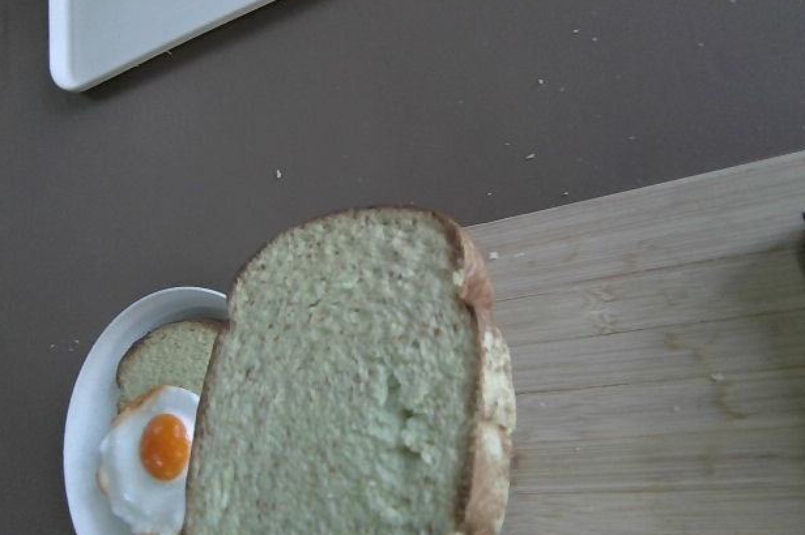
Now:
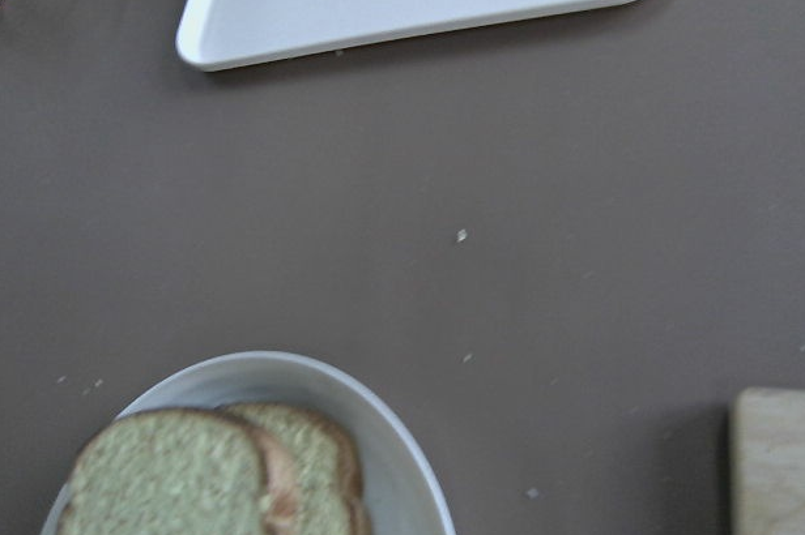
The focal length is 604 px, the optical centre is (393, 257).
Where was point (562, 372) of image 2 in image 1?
hidden
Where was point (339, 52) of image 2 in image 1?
[169, 53]
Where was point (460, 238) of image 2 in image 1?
[278, 175]
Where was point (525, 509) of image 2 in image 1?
hidden
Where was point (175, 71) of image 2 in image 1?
[60, 96]
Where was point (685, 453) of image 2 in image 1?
hidden
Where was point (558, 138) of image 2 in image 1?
[325, 85]
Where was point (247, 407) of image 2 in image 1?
[166, 328]
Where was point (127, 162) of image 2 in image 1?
[47, 178]
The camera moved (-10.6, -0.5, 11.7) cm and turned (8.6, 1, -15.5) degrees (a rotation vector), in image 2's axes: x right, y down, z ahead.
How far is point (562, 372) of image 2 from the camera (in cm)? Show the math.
In image 1: hidden, so can't triangulate
Estimated depth ≈ 24.9 cm
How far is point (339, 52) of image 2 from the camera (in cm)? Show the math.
In image 1: (169, 53)
Lens distortion: small
With the camera's turn undone = (169, 53) rotated by (-8.6, -1, 15.5) degrees = (216, 97)
Disparity in x = 216 - 339 = -123 px
Pixels from centre = 216 - 393 = -177 px
Depth = (focal length × move right - pixels from centre × move ahead) / disparity = (604 × (-10.6) - (-177) × 11.7) / (-123) = (-6402.4 - (-2070.9)) / (-123) = -4331.5 / (-123) = 35.2 cm
